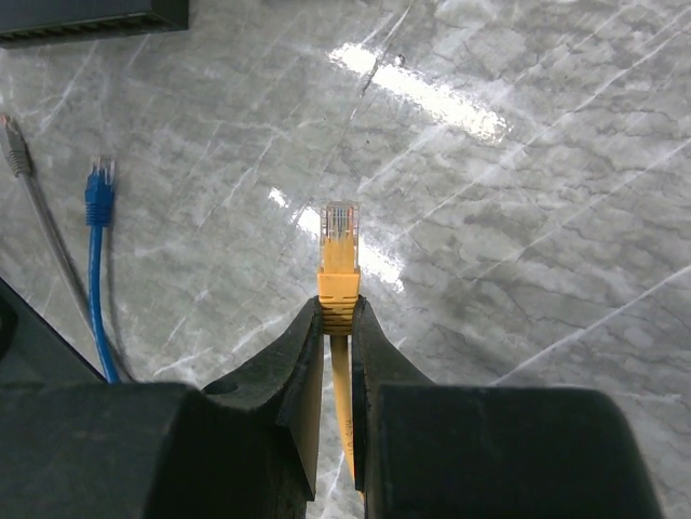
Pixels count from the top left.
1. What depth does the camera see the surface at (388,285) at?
Approx. 201mm.
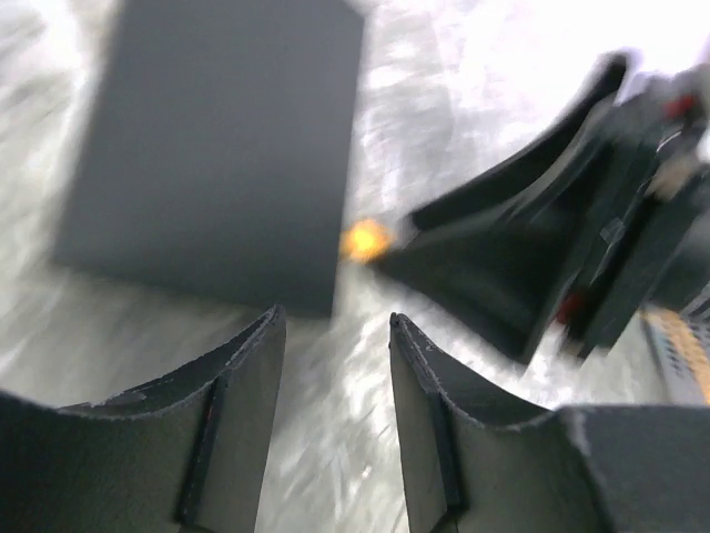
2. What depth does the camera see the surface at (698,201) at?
Approx. 117mm.
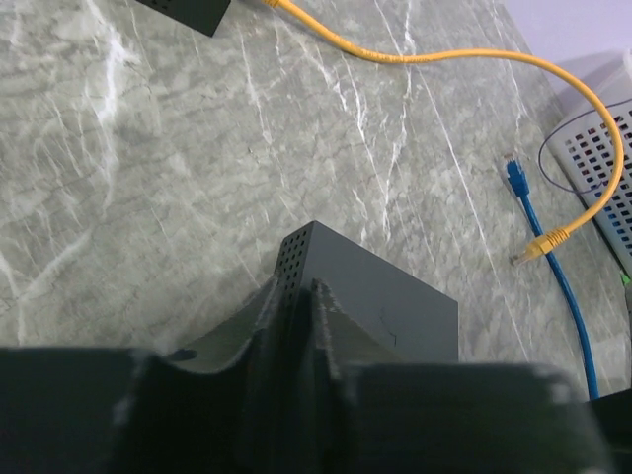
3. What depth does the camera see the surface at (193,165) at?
Approx. 170mm.
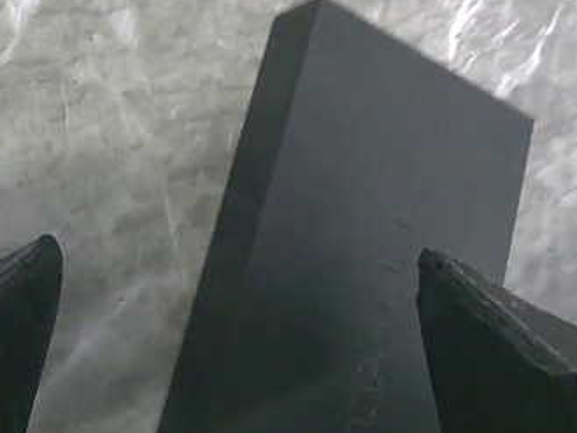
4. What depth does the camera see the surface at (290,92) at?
Approx. 192mm.
